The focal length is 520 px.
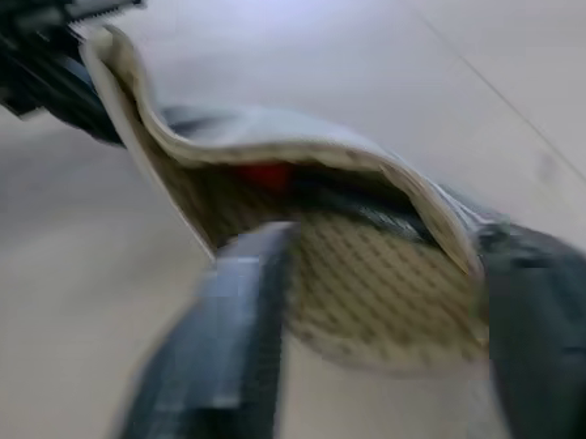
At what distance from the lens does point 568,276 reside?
69mm

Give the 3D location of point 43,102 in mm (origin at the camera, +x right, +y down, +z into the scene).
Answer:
(-100, -48, 215)

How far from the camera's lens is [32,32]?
20.8 cm

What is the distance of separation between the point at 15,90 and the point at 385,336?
177 millimetres

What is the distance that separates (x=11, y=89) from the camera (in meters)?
0.214

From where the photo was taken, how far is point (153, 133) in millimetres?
171

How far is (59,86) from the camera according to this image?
0.682ft

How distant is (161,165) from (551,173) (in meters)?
0.207

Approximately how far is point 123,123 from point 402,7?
285mm

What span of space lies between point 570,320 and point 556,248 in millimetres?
16

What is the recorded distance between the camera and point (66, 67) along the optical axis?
8.26 inches

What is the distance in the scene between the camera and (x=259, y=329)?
0.219ft

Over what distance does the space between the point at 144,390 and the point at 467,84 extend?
30.6cm

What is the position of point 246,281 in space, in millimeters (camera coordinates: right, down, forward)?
(-6, 9, 74)

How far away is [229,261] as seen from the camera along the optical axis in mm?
81

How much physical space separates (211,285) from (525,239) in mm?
50

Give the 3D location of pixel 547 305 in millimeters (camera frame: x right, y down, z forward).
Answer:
(34, 11, 66)

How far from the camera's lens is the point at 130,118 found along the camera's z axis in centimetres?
17.4
